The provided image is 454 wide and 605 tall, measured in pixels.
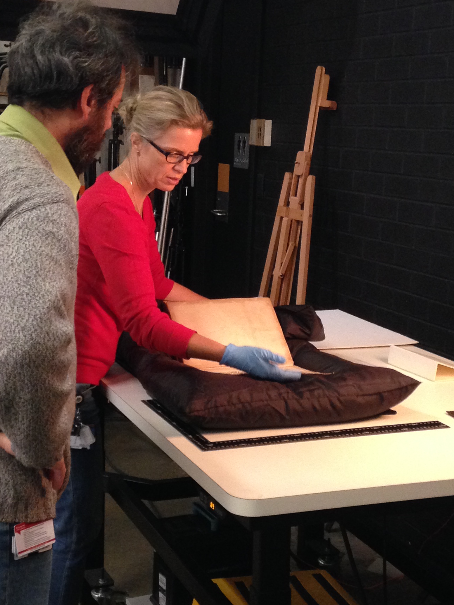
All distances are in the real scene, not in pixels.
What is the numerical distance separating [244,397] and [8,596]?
66 cm

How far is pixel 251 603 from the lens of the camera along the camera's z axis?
178cm

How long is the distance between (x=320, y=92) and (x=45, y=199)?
9.22ft

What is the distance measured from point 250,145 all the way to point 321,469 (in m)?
3.19

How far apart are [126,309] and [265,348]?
0.34 metres

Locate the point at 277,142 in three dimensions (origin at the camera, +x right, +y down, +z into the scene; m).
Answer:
(0.24, -0.77, 4.60)

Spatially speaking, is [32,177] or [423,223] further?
[423,223]

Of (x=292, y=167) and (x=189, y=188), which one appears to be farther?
(x=189, y=188)

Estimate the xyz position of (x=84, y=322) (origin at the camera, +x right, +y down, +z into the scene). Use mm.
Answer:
(-342, 47, 2266)

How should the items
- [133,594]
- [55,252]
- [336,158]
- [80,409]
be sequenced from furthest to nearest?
[336,158], [133,594], [80,409], [55,252]

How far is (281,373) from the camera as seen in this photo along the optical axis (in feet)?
6.84

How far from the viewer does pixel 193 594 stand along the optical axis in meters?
2.10

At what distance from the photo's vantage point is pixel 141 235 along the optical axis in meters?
2.26

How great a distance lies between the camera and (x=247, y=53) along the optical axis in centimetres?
506

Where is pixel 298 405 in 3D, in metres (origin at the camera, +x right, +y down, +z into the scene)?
(0.15, 0.21, 1.99)

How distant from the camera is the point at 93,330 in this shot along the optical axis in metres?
2.27

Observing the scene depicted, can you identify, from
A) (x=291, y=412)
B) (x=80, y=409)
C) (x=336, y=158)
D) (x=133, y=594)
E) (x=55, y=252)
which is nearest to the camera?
(x=55, y=252)

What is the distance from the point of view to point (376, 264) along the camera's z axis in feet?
12.5

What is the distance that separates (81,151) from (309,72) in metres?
2.84

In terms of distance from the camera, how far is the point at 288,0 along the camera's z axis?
14.6ft

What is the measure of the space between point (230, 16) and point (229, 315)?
329cm

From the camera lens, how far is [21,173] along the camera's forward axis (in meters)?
1.39
